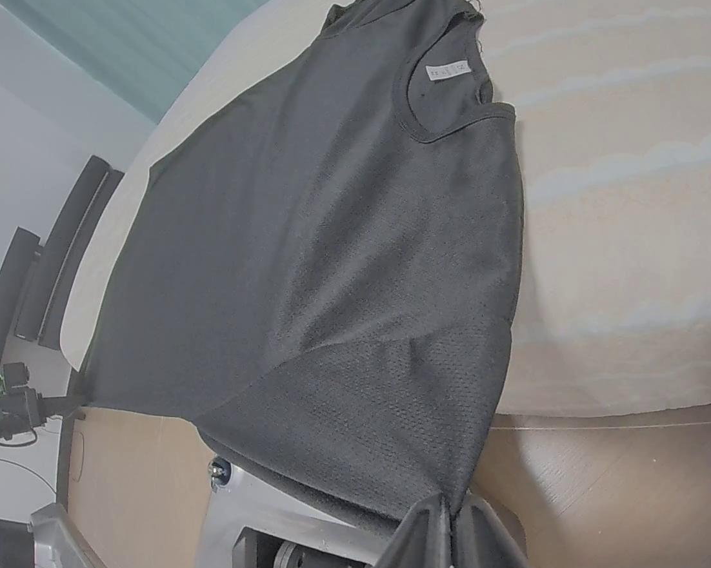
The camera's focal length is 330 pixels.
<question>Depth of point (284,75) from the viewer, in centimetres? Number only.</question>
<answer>39.9</answer>
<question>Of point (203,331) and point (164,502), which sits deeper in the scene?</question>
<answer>point (164,502)</answer>
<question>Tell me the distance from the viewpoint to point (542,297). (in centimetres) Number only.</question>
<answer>13.3</answer>
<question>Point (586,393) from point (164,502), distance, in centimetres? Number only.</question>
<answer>129.8</answer>
